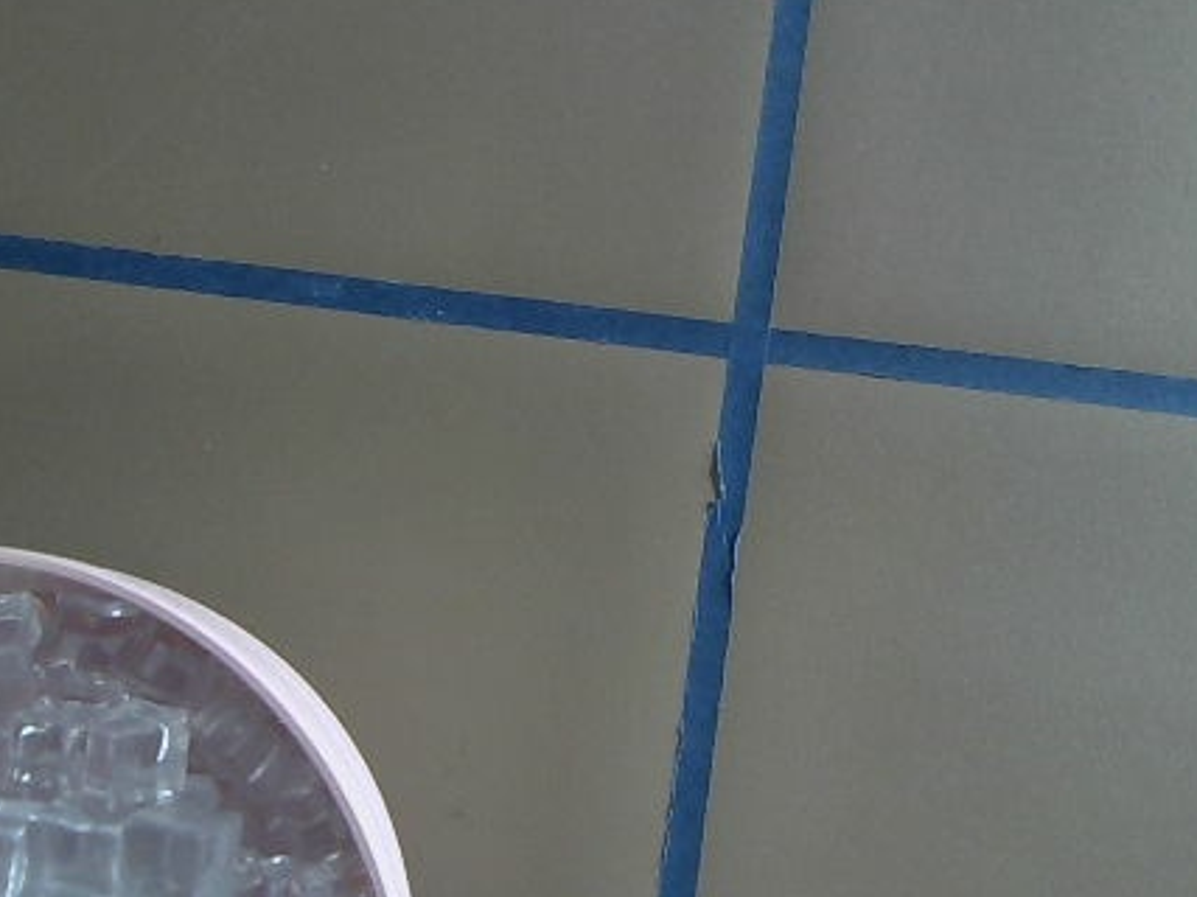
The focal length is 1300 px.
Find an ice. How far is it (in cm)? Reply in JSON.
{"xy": [135, 741], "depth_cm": 31.6}
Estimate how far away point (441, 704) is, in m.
0.363
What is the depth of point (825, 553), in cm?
35.8
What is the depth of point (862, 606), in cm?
35.6
